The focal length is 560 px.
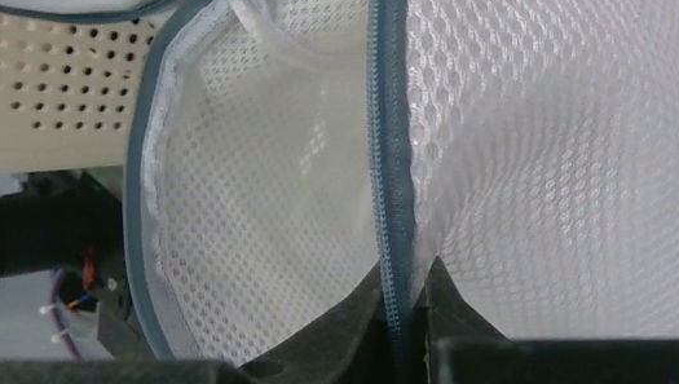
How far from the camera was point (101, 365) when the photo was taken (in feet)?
0.119

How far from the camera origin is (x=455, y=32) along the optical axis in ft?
0.350

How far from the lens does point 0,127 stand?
306 millimetres

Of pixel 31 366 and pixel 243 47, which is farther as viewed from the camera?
pixel 243 47

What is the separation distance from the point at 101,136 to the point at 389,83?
0.931 feet

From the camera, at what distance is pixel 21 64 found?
0.299 metres

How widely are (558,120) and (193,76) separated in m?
0.123

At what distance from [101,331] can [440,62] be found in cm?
48.4

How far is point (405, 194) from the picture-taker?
10.2cm

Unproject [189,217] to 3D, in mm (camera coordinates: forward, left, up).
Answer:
(203, 50, -9)

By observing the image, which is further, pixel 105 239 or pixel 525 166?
pixel 105 239

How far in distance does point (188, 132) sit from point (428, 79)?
0.385 ft

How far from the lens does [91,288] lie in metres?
0.510

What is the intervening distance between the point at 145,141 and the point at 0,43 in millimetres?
137

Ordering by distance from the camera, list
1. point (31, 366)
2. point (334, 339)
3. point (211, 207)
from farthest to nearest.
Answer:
point (211, 207), point (334, 339), point (31, 366)

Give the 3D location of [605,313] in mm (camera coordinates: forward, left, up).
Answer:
(149, -75, -35)

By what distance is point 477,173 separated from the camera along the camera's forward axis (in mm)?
118

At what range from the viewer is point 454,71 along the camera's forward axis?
0.348 feet

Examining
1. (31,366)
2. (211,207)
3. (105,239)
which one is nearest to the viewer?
(31,366)

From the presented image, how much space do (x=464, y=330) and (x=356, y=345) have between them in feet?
0.058

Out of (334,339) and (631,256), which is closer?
(334,339)

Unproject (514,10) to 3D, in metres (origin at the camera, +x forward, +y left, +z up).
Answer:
(0.115, -0.037, 0.038)

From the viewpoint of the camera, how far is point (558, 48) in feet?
0.387
